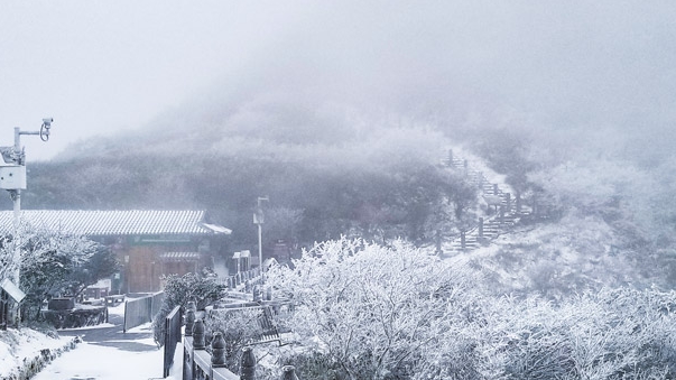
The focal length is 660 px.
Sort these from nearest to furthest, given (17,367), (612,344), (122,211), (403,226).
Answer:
1. (17,367)
2. (612,344)
3. (122,211)
4. (403,226)

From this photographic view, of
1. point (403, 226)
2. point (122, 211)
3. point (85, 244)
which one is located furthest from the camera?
point (403, 226)

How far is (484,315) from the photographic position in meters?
12.8

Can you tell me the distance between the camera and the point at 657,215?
75.5 metres

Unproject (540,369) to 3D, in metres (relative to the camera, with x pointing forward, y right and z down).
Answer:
(12.48, 3.94, 3.49)

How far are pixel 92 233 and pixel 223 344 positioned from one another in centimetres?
3061

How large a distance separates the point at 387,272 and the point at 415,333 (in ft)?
4.31

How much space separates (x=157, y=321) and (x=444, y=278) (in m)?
9.98

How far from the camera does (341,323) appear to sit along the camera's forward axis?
39.3 feet

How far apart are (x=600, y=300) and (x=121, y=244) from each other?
26.7 metres

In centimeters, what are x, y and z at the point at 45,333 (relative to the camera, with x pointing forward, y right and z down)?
(1739, -770, 380)

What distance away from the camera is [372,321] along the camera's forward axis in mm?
12078

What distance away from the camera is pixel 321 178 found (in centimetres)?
7060

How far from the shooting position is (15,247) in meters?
15.7

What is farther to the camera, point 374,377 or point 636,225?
point 636,225

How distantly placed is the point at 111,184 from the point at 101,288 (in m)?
34.4

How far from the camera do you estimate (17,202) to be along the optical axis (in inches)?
661

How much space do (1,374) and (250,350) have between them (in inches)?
214

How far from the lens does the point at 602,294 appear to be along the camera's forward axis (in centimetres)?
1590

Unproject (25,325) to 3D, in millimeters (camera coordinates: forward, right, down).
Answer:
(17622, -8333, 3634)

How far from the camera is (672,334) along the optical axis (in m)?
14.6

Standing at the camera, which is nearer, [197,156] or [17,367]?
[17,367]

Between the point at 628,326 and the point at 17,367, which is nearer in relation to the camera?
the point at 17,367
